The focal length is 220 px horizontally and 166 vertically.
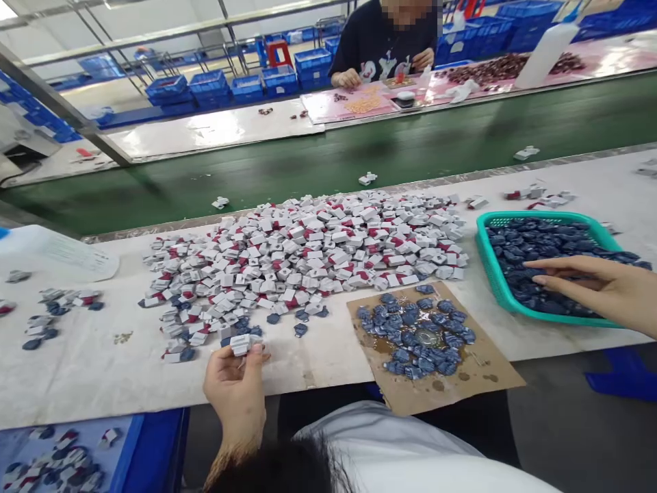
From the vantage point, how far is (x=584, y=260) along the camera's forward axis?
0.846ft

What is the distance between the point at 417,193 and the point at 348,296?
0.312m

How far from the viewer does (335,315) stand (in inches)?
13.01

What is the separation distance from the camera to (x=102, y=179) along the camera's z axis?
66.1 cm

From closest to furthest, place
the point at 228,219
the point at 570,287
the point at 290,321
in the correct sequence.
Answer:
the point at 570,287
the point at 290,321
the point at 228,219

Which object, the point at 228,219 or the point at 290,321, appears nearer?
the point at 290,321

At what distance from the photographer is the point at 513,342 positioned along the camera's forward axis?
0.989 ft

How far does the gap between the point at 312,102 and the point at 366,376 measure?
1.141 m

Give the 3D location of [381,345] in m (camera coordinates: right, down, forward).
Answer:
(0.070, 0.179, 0.300)

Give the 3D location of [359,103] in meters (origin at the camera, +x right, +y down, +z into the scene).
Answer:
(0.106, -0.685, 0.805)

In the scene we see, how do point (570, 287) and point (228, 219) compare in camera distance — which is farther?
point (228, 219)

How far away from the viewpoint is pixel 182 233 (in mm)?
442

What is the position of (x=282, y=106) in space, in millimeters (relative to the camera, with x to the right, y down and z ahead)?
(-191, -749, 873)

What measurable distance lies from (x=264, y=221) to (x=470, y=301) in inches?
14.33

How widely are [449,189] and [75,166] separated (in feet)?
4.001

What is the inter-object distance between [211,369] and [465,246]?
451mm

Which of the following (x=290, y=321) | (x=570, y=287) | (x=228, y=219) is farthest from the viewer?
(x=228, y=219)

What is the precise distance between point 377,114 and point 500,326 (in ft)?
2.766

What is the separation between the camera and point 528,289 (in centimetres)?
30.7

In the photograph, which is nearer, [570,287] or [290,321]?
[570,287]

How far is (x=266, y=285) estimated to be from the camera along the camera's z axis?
12.46 inches

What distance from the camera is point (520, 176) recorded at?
493 mm

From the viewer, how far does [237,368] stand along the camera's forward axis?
0.258m
